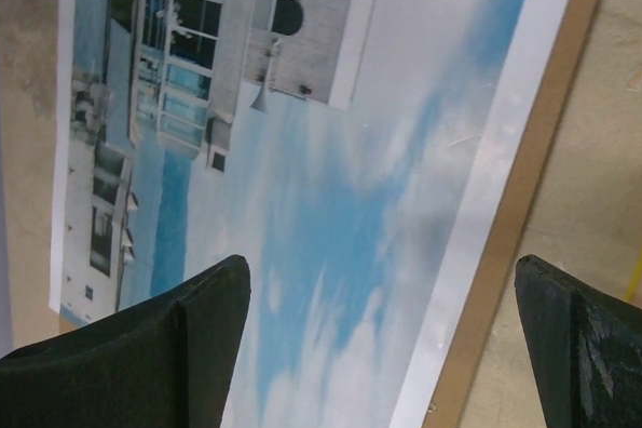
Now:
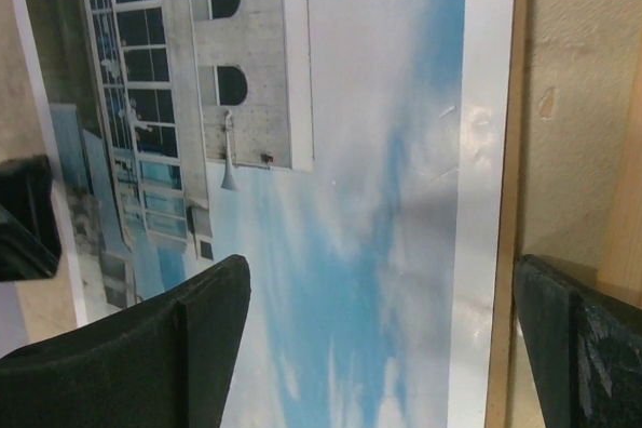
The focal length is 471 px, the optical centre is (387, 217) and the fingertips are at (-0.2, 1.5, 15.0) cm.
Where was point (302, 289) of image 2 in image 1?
[309, 214]
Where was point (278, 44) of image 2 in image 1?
out of view
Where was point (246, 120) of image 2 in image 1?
[294, 51]
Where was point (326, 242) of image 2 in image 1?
[343, 177]
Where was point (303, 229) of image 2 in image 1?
[324, 161]
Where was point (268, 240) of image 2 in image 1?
[286, 164]
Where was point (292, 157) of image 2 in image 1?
[331, 94]
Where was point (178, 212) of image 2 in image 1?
[198, 121]
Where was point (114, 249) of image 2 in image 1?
[116, 142]
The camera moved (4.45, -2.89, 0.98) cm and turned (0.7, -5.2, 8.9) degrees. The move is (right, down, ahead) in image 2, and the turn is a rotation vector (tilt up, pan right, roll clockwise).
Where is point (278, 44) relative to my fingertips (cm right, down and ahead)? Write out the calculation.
Same point in image 1: out of view, so can't triangulate
Estimated depth ≈ 17.9 cm
Right of the camera = (x - centre x) × depth / focal length = (278 - 387) × 17.9 / 471 = -4.1 cm
Down from the camera = (y - centre y) × depth / focal length = (44 - 217) × 17.9 / 471 = -6.6 cm
Offset = (right, down, depth) - fingertips = (-4.1, -6.6, 17.9) - (-0.2, 1.5, 15.0) = (-3.9, -8.1, 2.9) cm
Between the fingers? no
